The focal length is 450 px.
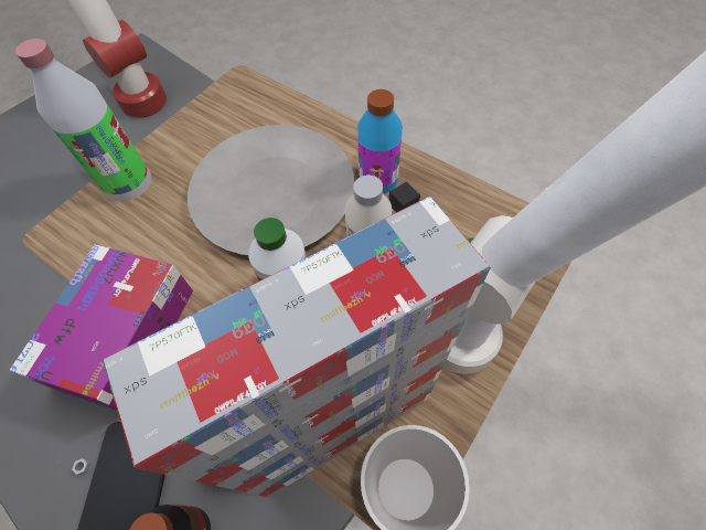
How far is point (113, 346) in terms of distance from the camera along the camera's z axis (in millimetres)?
445

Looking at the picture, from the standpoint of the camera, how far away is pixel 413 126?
1751 mm

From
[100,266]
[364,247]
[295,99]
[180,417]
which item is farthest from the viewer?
[295,99]

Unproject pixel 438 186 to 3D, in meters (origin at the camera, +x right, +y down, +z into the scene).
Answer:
(0.117, -0.108, 0.613)

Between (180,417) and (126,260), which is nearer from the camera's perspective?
(180,417)

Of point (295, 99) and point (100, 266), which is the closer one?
point (100, 266)

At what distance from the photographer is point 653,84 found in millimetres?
1824

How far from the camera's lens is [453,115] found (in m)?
1.774

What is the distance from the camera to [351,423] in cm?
35.3

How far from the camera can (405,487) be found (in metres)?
0.429

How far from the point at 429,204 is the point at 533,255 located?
8.7 cm

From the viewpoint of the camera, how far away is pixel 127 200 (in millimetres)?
617

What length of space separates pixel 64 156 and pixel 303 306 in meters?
0.632

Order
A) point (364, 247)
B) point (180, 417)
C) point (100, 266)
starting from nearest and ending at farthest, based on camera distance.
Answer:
point (180, 417) → point (364, 247) → point (100, 266)

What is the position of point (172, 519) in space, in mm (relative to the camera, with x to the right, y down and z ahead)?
(-146, 205, 362)

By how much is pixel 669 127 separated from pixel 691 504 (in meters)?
1.312

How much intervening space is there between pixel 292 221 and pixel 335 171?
94mm

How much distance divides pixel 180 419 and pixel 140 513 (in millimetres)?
313

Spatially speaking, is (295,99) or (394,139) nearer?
(394,139)

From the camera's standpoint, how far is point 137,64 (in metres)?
0.654

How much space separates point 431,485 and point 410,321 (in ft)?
0.910

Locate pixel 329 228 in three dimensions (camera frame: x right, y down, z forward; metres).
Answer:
(-0.030, -0.046, 0.561)

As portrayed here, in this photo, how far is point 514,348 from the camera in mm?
497
